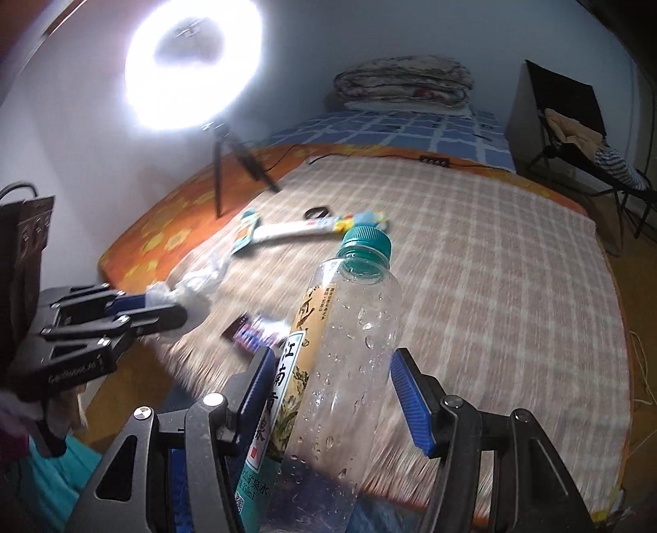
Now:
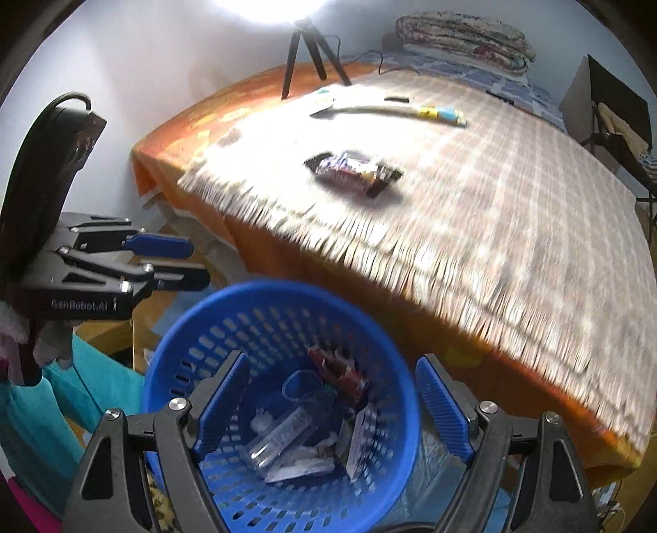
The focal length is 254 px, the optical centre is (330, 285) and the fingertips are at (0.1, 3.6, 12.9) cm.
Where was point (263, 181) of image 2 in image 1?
[197, 347]
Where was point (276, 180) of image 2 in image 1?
[205, 347]
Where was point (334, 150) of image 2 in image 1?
[250, 311]
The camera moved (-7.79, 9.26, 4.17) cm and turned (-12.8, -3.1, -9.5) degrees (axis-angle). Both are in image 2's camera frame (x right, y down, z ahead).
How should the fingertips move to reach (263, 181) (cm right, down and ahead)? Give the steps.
Same point in image 1: (197, 347)
Lens distortion: too large to triangulate
Depth ~ 22.8 cm
Right of the camera ~ -6.6 cm
Down from the camera ~ -10.3 cm
Offset = (right, down, depth) - fingertips = (-6.6, -10.3, 22.8) - (0.1, 3.6, 12.9) = (-6.7, -13.9, 9.9) cm
If I closed now, would that point be between the fingertips? no
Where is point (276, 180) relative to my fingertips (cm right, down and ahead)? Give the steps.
Same point in image 1: (205, 347)
Lens distortion: too large to triangulate
Depth ~ 22.6 cm
Right of the camera ~ -5.2 cm
Down from the camera ~ -10.2 cm
Offset = (right, down, depth) - fingertips = (-5.2, -10.2, 22.6) - (0.1, 3.6, 12.9) = (-5.3, -13.8, 9.7) cm
If I closed now, would that point be between the fingertips? no
